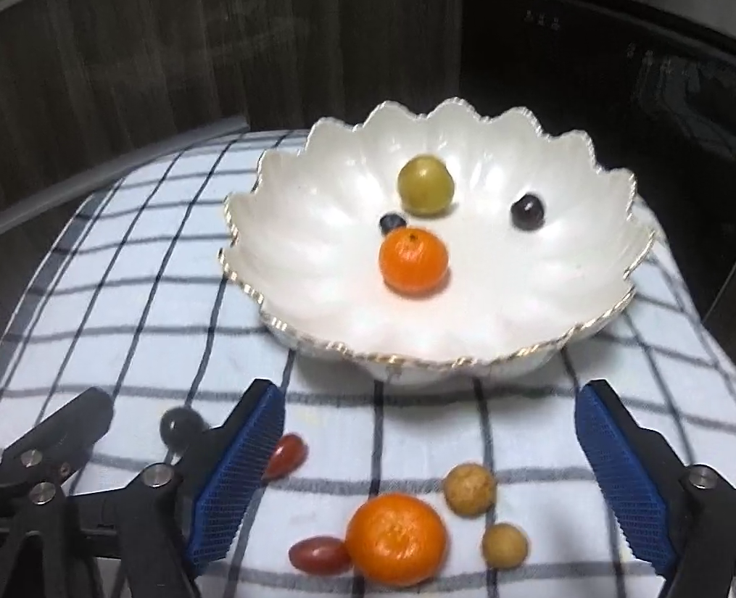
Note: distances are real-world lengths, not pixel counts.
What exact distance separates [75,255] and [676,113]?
2.235 feet

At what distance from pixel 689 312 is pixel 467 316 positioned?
6.86 inches

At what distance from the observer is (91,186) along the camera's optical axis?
0.632m

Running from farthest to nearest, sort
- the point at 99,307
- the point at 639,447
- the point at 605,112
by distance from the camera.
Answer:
the point at 605,112 → the point at 99,307 → the point at 639,447

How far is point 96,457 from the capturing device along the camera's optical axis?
239 millimetres

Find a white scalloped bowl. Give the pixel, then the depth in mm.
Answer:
(307, 268), 327 mm

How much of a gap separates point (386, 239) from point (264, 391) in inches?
8.06

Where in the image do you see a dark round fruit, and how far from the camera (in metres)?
(183,427), 0.235 metres

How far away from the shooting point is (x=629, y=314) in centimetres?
27.4

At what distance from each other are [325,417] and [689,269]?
0.510 m

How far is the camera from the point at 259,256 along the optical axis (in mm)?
297

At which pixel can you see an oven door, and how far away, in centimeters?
(640,72), 42.1 centimeters

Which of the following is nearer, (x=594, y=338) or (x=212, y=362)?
(x=594, y=338)

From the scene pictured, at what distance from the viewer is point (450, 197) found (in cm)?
35.2

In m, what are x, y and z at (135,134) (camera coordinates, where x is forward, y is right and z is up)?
(0.624, -0.390, 0.255)

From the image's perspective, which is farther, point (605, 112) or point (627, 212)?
point (605, 112)

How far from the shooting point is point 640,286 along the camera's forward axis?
0.951ft

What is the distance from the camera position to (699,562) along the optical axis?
0.155ft

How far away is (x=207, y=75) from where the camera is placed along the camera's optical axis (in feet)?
2.028

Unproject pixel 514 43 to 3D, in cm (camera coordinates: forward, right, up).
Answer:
(60.0, 22.5, 40.7)
